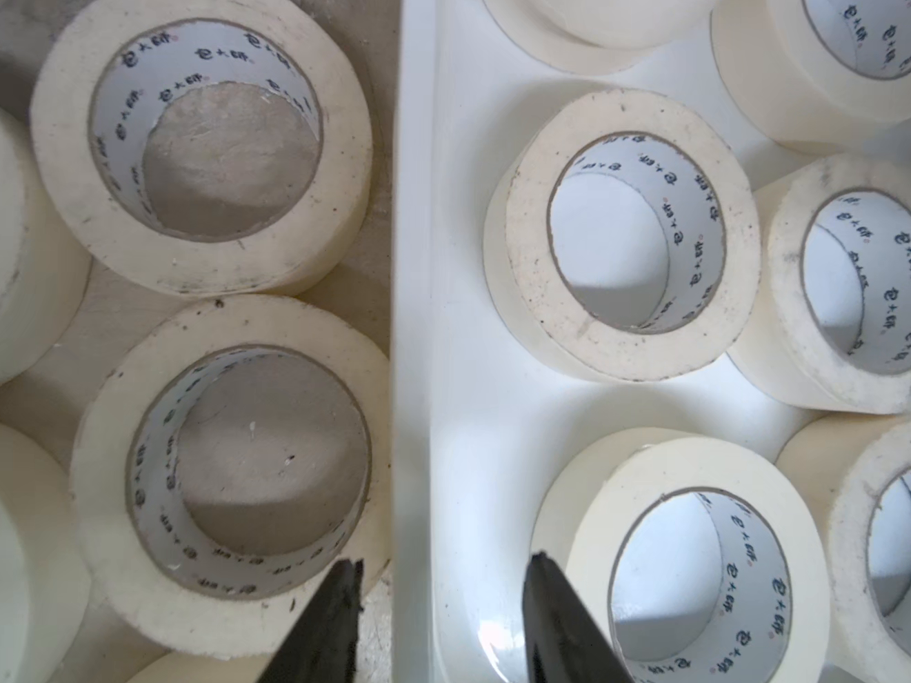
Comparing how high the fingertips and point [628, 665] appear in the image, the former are higher.
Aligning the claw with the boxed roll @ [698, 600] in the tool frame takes 11.6 cm to the right and 11.7 cm down.
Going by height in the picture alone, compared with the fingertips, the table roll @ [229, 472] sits higher.
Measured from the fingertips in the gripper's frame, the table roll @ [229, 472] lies 9.1 cm to the left, 4.9 cm down and 8.3 cm forward.
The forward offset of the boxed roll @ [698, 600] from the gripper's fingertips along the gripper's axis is 7.6 cm.
